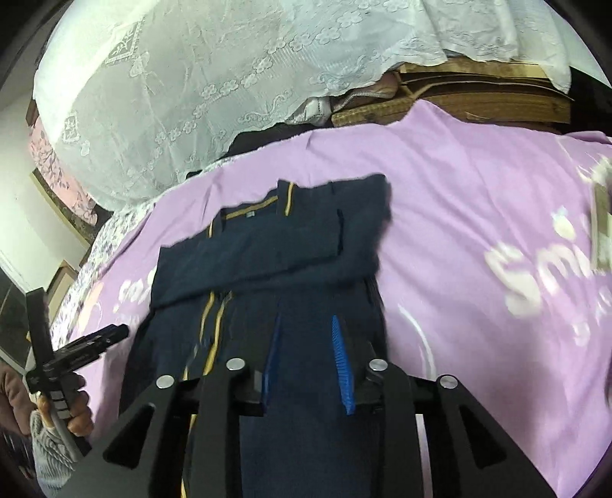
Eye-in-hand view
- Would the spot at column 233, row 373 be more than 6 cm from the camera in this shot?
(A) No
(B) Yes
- (B)
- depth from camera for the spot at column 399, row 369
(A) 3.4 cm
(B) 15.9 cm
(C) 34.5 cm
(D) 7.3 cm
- (D)
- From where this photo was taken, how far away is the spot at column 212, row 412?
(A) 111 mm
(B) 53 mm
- (B)
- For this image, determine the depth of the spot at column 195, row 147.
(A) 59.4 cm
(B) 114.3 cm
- (A)
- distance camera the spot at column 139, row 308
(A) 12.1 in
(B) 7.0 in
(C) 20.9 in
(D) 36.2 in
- (A)
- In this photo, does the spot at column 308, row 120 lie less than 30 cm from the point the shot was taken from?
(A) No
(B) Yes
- (A)
